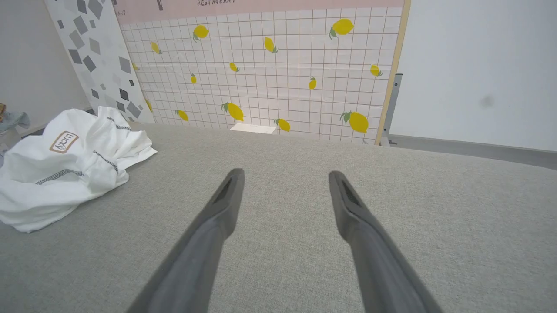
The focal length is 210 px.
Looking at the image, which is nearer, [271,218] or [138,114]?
[271,218]

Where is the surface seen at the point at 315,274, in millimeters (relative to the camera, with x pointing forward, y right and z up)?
(216, 37, -121)

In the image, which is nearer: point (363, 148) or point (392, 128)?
point (363, 148)

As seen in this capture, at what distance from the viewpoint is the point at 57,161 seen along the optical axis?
297mm

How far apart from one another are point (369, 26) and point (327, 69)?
0.650 feet

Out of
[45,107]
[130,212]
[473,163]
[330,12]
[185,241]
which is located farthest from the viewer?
[45,107]

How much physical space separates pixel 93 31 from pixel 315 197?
147.7cm

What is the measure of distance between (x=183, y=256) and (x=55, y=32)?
1915mm

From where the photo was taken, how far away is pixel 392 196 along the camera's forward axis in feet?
0.991

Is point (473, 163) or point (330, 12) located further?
point (330, 12)

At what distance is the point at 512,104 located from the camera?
2.795ft

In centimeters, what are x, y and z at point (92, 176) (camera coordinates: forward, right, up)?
(30.3, -27.2, -3.0)

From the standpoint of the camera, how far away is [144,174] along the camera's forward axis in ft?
1.205

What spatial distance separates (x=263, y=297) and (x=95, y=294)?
0.580ft

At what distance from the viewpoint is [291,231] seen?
259 mm

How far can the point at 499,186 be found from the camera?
0.315 m

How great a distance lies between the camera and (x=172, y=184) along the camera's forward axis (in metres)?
0.342

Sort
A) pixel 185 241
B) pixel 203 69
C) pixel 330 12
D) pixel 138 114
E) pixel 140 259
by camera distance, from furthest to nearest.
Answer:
pixel 138 114
pixel 203 69
pixel 330 12
pixel 140 259
pixel 185 241

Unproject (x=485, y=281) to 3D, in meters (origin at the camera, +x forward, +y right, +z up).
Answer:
(0.201, 0.203, -0.124)

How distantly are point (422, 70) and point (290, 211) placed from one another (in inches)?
37.50

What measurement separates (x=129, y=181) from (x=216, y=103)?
79.1 cm

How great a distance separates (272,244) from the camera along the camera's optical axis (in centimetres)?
24.5

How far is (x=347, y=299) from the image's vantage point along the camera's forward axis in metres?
0.197
